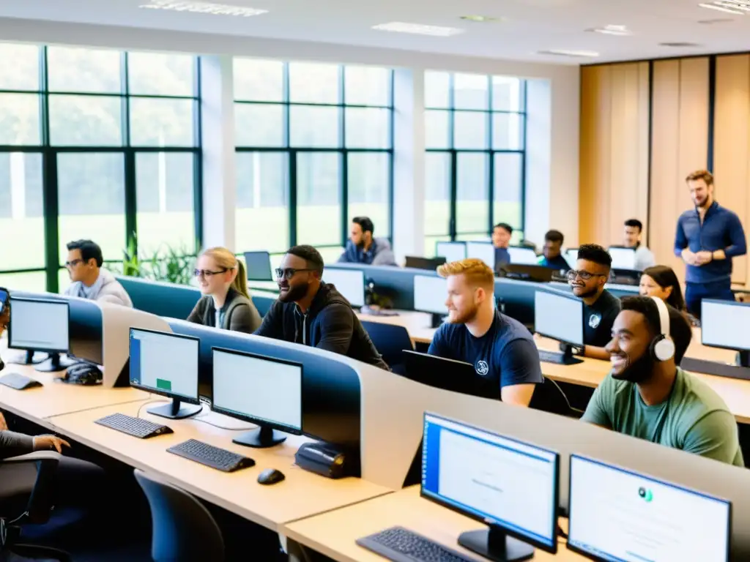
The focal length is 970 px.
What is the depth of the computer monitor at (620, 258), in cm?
900.8
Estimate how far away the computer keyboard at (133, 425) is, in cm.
391.4
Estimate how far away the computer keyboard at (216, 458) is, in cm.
348.8
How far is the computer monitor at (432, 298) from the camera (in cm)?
659.8
